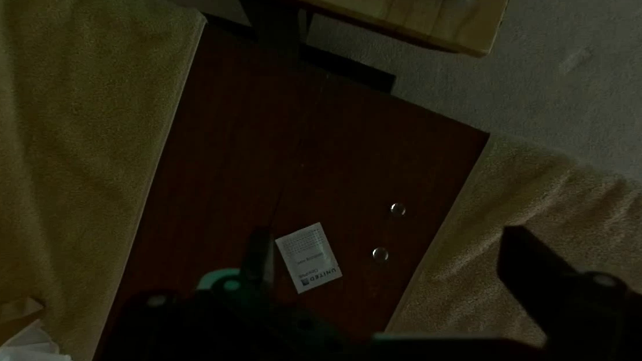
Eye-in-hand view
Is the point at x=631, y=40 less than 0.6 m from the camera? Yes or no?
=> No
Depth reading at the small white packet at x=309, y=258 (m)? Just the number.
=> 0.560
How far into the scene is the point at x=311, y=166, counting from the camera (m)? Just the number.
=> 0.550
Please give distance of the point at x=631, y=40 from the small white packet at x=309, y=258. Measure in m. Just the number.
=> 1.286
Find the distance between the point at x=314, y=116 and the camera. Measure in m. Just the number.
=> 0.543
